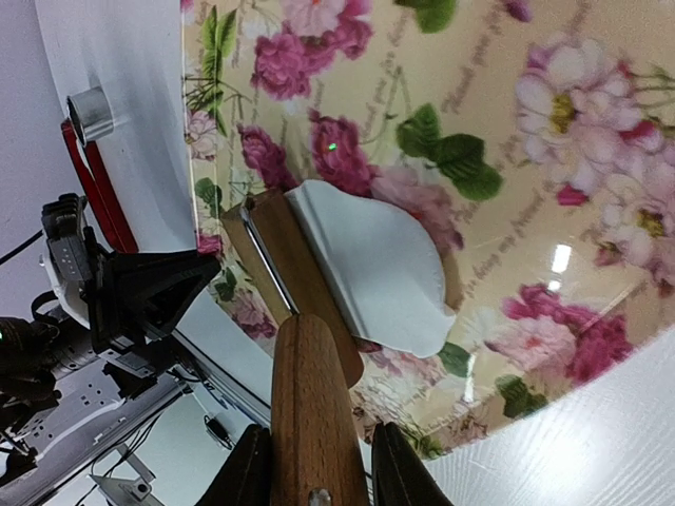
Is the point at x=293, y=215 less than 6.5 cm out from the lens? No
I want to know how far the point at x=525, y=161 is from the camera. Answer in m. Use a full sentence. The depth of the point at x=525, y=161 is 0.088 m.
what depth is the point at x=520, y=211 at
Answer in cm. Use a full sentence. The point at x=520, y=211 lies at roughly 9.7 cm from the camera.
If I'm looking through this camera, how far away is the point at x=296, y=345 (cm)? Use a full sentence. The range from the camera to the point at x=296, y=345 is 12.4 cm.
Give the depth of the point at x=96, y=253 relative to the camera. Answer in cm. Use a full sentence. The depth of the point at x=96, y=253 is 21.4 cm.
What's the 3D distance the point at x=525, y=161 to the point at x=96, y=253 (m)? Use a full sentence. A string stretched from the point at x=525, y=161 to the point at x=96, y=253 would measure 0.249 m.
